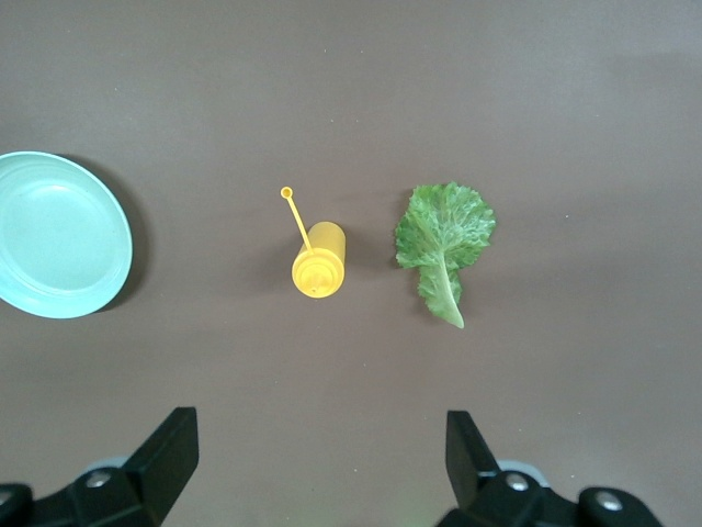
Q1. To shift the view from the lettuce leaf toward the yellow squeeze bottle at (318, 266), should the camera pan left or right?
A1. Left.

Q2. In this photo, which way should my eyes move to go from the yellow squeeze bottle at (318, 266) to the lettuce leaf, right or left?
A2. Right.

